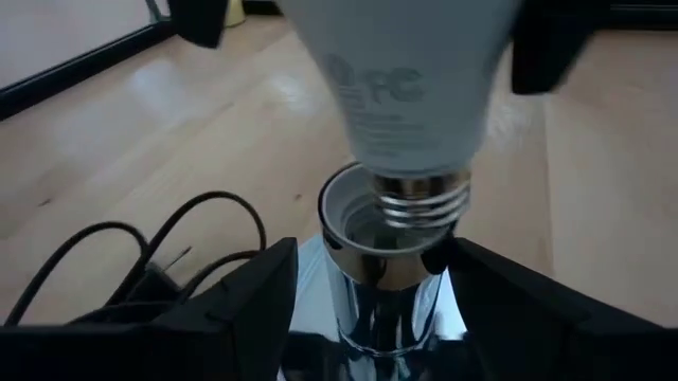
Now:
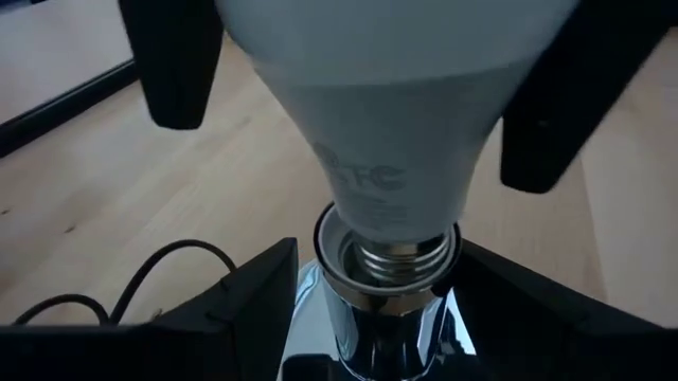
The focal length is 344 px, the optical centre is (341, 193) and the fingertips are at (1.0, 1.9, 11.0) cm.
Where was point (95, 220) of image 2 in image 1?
[74, 193]
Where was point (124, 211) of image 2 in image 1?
[104, 185]
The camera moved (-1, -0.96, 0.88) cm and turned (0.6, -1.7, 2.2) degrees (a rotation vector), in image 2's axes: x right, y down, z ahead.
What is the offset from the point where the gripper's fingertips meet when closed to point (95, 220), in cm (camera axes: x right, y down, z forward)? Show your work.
Same point in image 1: (74, 193)
Lens distortion: small
Corrected for the turn = (74, 193) rotated by (-0.6, 1.7, -2.2) degrees = (90, 206)
Disparity in y = 206 − 220 = -14 px
Pixels from centre = 206 − 193 = 13 px
Depth = (focal length × move down − pixels from centre × move ahead) ÷ disparity = (344 × (-0.96) − 13 × 0.88) ÷ (-14) = (-330.24 − 11.44) ÷ (-14) = -341.68 ÷ (-14) = 24.4 cm
Right of the camera ≈ -17.7 cm
Down from the camera ≈ 2.0 cm
Offset = (right, down, depth) − fingertips = (-17.7, 2.0, 24.4) − (1.0, 1.9, 11.0) = (-18.7, 0.1, 13.4) cm
Would closing now pinch that exact spot? no
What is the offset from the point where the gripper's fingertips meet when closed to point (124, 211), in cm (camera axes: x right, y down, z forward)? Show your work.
Same point in image 1: (104, 185)
Lens distortion: small
Corrected for the turn = (104, 185) rotated by (-0.6, 1.7, -2.2) degrees = (119, 197)
Disparity in y = 197 − 211 = -14 px
Pixels from centre = 197 − 193 = 4 px
Depth = (focal length × move down − pixels from centre × move ahead) ÷ disparity = (344 × (-0.96) − 4 × 0.88) ÷ (-14) = (-330.24 − 3.52) ÷ (-14) = -333.76 ÷ (-14) = 23.8 cm
Right of the camera = (x − centre x) × depth ÷ focal length = (124 − 341) × 23.8 ÷ 344 = -15.0 cm
Down from the camera = (y − centre y) × depth ÷ focal length = (211 − 193) × 23.8 ÷ 344 = 1.2 cm
Offset = (right, down, depth) − fingertips = (-15.0, 1.2, 23.8) − (1.0, 1.9, 11.0) = (-16.0, -0.7, 12.8) cm
Would closing now pinch that exact spot? no
